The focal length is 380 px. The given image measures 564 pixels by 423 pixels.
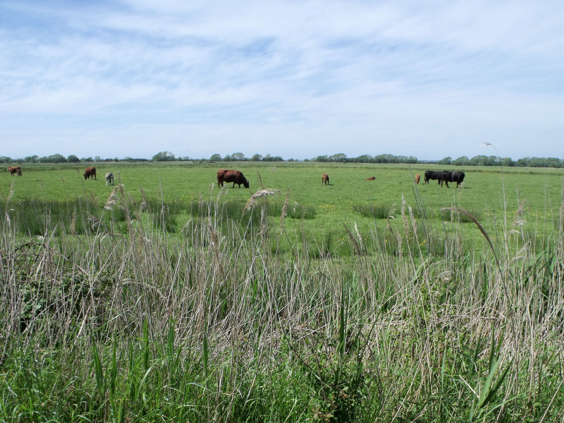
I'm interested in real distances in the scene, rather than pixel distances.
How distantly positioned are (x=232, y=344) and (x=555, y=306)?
283cm

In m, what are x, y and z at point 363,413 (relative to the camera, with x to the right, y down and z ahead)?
(0.46, 1.14, 2.14)

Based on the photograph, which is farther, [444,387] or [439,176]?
[439,176]

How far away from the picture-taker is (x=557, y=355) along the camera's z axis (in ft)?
8.55

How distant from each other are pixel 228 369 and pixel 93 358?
0.84 metres

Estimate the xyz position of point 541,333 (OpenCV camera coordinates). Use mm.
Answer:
(2081, 980, 3041)

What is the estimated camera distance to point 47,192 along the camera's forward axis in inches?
708

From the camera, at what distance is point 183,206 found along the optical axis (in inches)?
611

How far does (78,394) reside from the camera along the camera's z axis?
2078 millimetres

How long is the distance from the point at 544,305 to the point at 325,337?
266cm

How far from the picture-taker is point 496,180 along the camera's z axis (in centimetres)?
3806

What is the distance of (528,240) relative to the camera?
448 cm

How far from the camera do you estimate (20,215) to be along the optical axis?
8492mm

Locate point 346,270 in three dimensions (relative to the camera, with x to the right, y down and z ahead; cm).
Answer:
(77, 71, 454)

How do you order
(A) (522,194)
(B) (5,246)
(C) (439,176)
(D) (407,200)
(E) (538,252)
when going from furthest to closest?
(C) (439,176)
(A) (522,194)
(D) (407,200)
(E) (538,252)
(B) (5,246)

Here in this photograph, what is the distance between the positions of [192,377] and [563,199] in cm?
408

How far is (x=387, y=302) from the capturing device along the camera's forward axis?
3834 mm

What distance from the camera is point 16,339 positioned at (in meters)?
2.48

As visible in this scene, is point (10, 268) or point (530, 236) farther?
point (530, 236)

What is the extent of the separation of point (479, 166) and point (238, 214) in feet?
268

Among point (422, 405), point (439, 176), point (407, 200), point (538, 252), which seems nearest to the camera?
point (422, 405)

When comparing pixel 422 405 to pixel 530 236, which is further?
pixel 530 236

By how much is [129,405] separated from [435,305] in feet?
7.64
